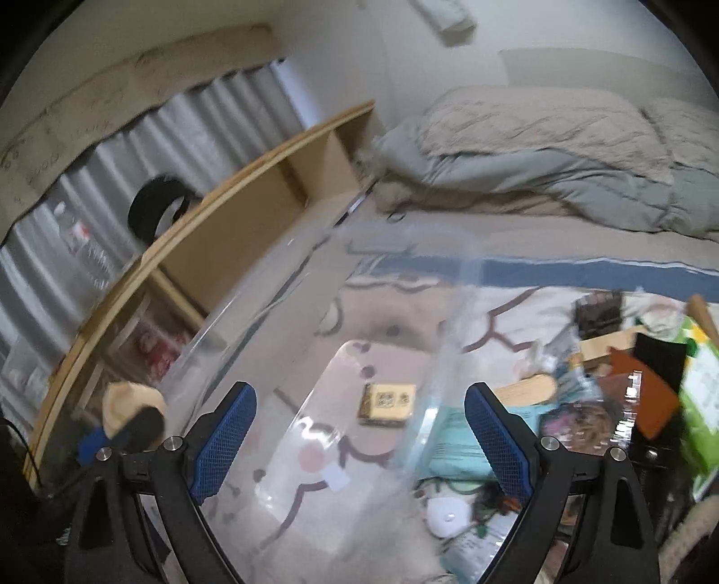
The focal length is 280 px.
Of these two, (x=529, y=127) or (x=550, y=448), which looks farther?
(x=529, y=127)

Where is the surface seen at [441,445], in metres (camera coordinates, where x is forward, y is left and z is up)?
(0.286, -0.092, -0.158)

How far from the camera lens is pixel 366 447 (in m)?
0.340

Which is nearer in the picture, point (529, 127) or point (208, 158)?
point (529, 127)

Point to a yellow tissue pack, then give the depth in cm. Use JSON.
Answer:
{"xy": [388, 404], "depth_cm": 35.0}

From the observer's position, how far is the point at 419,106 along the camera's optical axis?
0.857 meters

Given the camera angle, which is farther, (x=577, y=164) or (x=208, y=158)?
(x=208, y=158)

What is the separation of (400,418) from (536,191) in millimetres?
573

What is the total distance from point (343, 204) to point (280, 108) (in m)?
0.568

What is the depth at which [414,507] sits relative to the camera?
0.855 feet

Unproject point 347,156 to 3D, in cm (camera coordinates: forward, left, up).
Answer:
(83.1, 5.0, 51.4)

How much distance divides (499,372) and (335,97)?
1.217 m

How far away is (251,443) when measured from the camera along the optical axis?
0.377m

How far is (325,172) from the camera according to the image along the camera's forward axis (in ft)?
2.980

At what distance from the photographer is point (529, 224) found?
0.530m

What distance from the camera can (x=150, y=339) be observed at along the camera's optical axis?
0.518 meters

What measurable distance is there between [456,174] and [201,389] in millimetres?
758

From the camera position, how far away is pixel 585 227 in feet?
1.462
